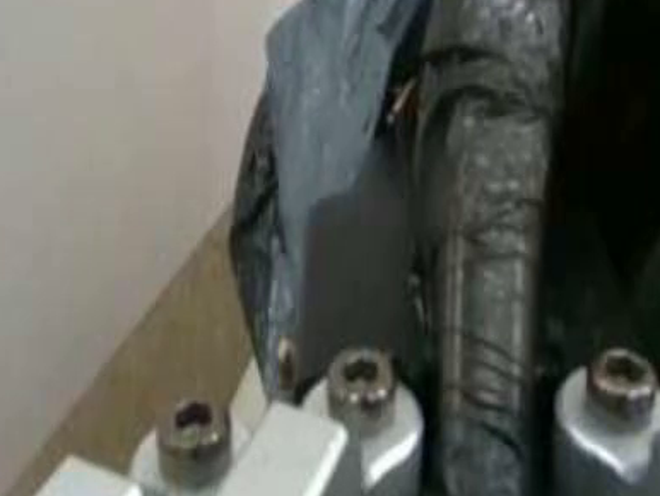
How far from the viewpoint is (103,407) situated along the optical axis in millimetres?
476

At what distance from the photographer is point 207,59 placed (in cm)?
44.0

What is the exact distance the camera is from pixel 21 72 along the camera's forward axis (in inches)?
13.94

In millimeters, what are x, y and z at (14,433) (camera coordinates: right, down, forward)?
(-163, 71, 442)

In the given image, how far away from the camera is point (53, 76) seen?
14.48 inches

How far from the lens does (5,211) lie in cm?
37.7

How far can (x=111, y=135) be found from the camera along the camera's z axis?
16.13 inches

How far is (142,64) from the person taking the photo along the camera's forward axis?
40.5 centimetres

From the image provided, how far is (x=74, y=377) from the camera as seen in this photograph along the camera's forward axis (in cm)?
46.3

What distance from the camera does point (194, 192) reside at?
1.586 feet

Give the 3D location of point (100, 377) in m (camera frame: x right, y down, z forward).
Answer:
(-0.130, 0.054, 0.481)

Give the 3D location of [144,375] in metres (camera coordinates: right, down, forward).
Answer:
(-0.105, 0.053, 0.483)
